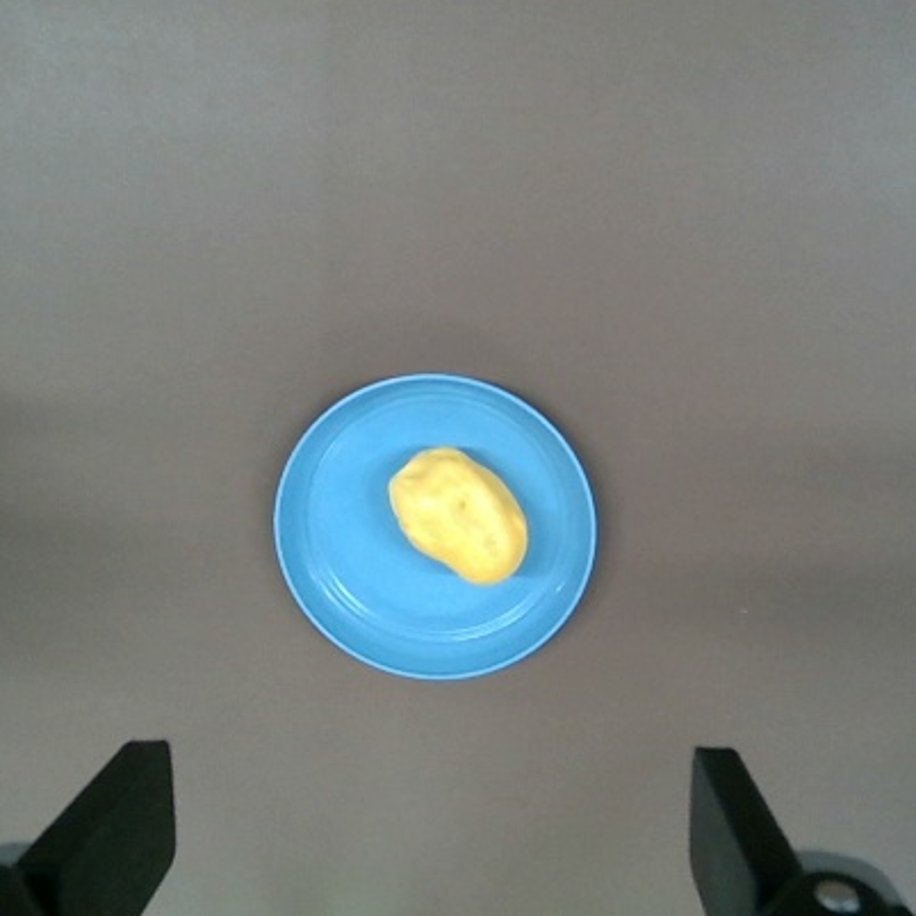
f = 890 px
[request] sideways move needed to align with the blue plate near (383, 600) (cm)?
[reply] 5.9 cm to the left.
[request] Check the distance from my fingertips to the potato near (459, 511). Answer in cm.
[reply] 33.9 cm.
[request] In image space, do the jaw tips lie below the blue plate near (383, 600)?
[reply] Yes.
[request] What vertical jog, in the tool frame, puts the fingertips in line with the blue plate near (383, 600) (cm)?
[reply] 8.7 cm down.
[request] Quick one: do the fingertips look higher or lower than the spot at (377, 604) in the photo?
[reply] Lower.
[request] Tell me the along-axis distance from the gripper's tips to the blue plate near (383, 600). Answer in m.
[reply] 0.401 m.
